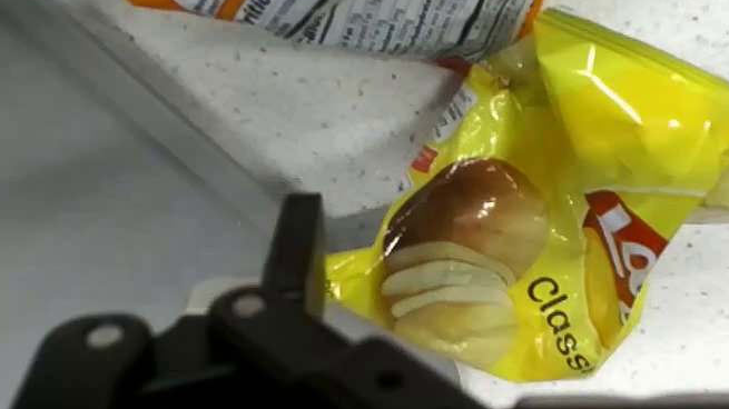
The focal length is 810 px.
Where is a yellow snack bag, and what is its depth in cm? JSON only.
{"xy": [479, 251], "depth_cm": 23.9}
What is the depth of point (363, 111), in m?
0.274
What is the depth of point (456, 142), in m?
0.241
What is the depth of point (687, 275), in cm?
31.1
